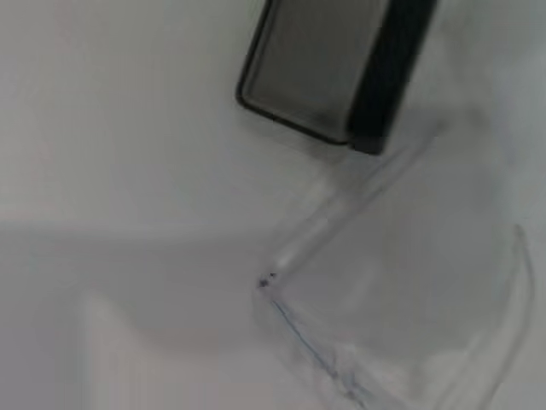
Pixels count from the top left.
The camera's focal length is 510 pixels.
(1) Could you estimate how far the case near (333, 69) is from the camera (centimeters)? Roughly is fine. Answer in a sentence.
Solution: The distance between the camera and the case near (333, 69) comes out to 30 cm.
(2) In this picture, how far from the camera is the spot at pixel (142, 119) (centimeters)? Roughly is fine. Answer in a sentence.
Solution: The depth of the spot at pixel (142, 119) is 28 cm.
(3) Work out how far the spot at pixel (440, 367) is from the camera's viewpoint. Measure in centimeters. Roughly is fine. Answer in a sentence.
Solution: The distance between the camera and the spot at pixel (440, 367) comes out to 33 cm.
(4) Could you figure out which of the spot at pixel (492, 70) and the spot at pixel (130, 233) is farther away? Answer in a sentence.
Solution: Comparing how far the spot at pixel (492, 70) and the spot at pixel (130, 233) are from the camera, the farther is the spot at pixel (492, 70).
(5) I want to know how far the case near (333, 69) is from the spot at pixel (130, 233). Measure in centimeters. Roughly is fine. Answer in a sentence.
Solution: distance from the case near (333, 69) to the spot at pixel (130, 233) is roughly 15 cm
